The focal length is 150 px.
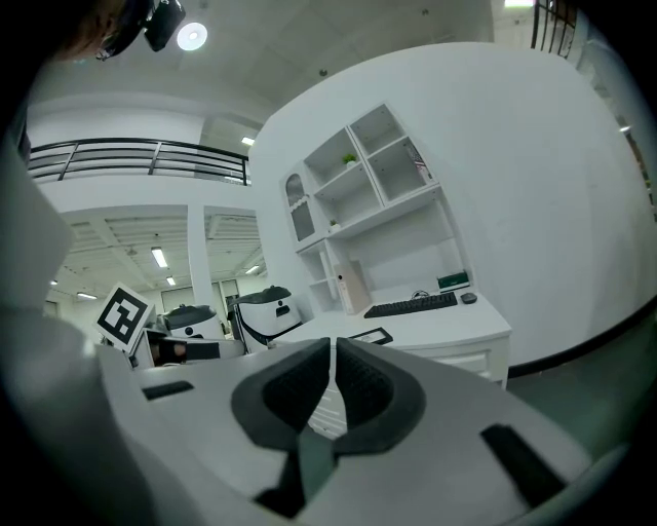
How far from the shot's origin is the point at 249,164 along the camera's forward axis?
236.8cm

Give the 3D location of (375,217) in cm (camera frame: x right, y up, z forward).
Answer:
(24.0, 25.1, 82.5)

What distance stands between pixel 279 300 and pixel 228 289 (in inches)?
193.28

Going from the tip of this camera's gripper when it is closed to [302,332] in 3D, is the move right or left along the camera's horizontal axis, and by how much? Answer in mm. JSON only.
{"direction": "left", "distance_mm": 159}

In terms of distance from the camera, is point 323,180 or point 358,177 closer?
point 358,177

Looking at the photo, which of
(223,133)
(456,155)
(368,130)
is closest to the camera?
(456,155)

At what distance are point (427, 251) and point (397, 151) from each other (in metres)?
0.615

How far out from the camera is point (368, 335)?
527mm

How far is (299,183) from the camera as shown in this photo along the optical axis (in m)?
1.073

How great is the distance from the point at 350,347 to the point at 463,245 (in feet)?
2.484

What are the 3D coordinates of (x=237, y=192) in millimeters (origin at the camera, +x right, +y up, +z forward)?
(-1479, 1100, 2107)

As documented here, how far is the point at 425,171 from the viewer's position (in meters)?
0.618

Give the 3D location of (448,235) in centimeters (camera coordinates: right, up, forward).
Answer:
(68.6, 15.8, 78.7)

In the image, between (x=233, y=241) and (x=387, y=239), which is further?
(x=233, y=241)

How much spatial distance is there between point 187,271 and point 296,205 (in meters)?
4.819

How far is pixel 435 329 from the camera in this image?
41.6 centimetres

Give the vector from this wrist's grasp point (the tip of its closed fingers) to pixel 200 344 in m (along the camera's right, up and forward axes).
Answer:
(-0.142, -0.040, 0.027)

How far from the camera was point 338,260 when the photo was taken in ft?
3.302

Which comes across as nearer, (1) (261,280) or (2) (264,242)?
(2) (264,242)

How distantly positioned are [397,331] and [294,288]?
1.430 meters

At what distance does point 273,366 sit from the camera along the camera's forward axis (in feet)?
0.219

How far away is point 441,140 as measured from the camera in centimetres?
53.5

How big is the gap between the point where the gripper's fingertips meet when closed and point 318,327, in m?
0.797

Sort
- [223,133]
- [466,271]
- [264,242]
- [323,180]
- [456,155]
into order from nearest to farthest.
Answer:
[456,155]
[466,271]
[323,180]
[264,242]
[223,133]

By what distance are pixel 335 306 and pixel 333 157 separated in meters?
1.178

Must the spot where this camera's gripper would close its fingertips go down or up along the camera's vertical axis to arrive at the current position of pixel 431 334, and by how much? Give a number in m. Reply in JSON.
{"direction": "down", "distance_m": 0.163}

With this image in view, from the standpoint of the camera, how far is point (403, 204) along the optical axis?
733 millimetres
